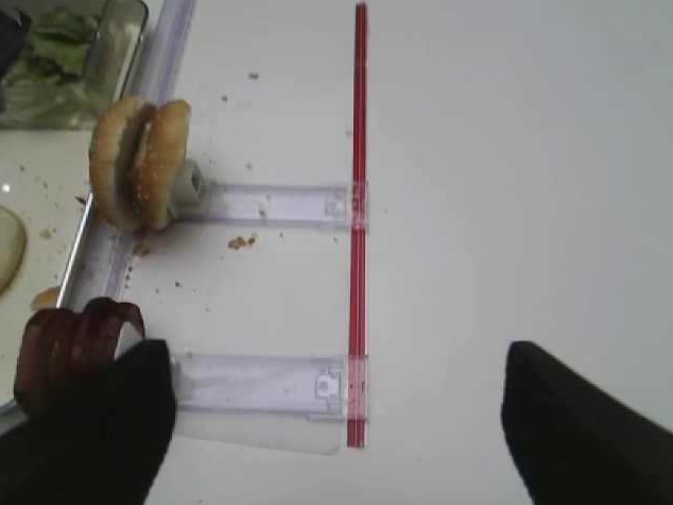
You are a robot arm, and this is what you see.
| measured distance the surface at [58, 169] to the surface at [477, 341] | 32.7 centimetres |
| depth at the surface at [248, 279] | 35.4 centimetres |
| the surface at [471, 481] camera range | 29.8 centimetres |
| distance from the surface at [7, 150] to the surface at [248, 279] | 22.0 centimetres |
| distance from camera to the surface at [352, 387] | 32.0 centimetres |
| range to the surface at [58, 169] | 39.3 centimetres |
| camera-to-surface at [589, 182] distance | 39.3 centimetres |
